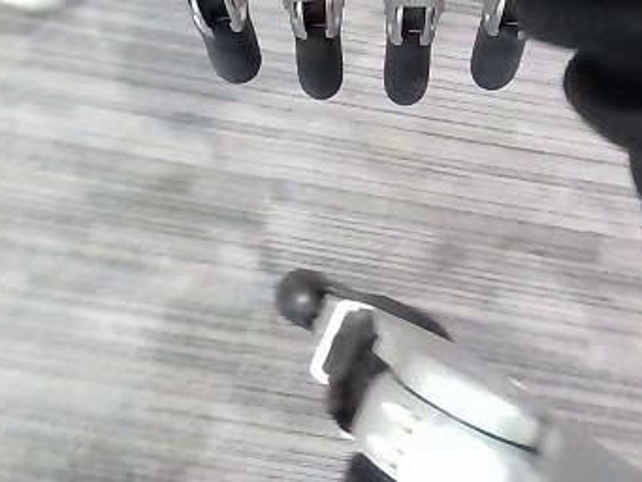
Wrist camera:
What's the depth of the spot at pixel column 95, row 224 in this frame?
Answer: 25.7 inches
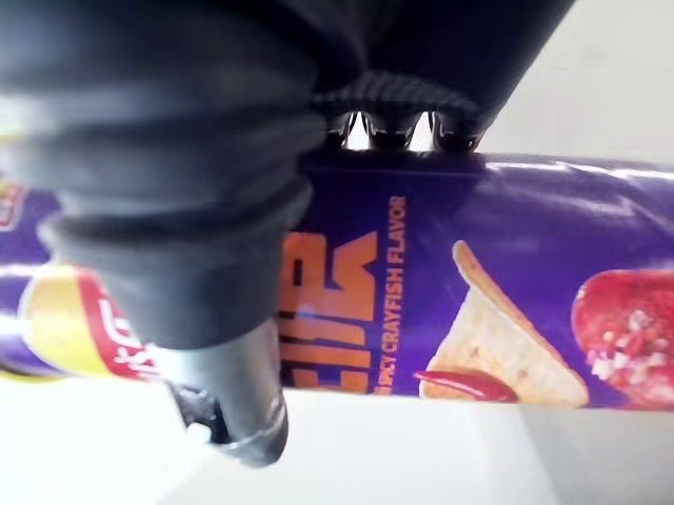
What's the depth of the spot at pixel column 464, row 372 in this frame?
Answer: 3.3 inches
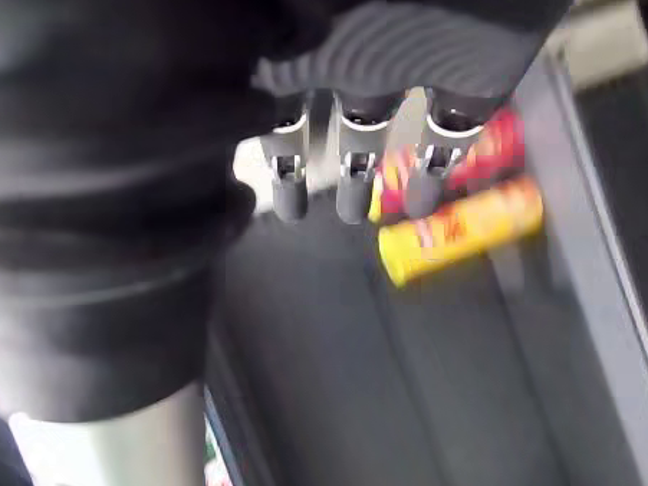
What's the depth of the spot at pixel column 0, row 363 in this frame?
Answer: 2.6 inches
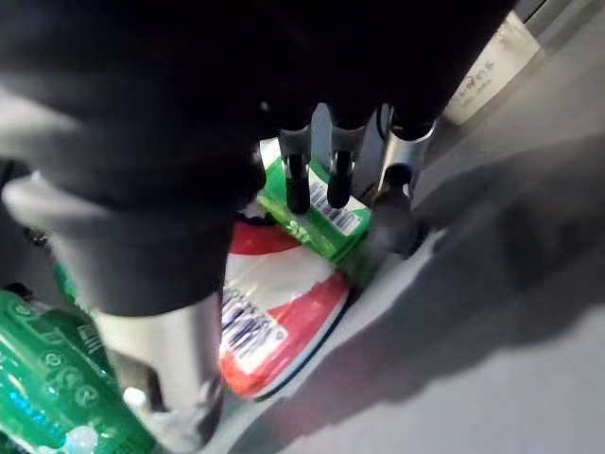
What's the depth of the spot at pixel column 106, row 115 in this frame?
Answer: 1.6 inches
